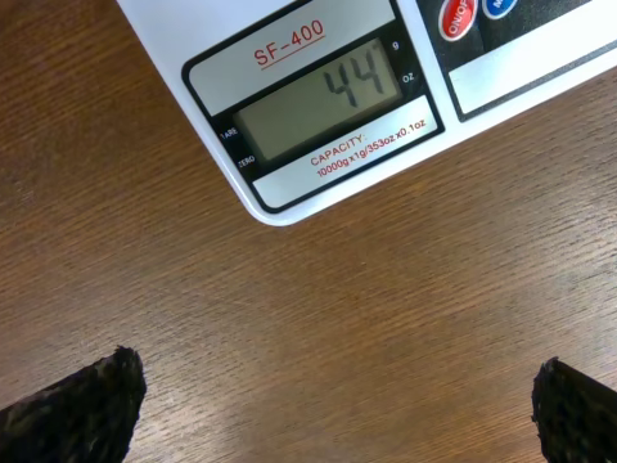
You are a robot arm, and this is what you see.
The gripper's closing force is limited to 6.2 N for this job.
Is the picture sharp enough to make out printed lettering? Yes, the image is clear enough to read the printed lettering.
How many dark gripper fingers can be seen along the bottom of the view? Two
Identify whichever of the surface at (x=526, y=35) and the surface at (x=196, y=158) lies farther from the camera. surface at (x=196, y=158)
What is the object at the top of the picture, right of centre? It is a white digital kitchen scale.
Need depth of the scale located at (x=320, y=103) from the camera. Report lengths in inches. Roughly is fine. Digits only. 5
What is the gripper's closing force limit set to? The closing force limit is 6.2 N.
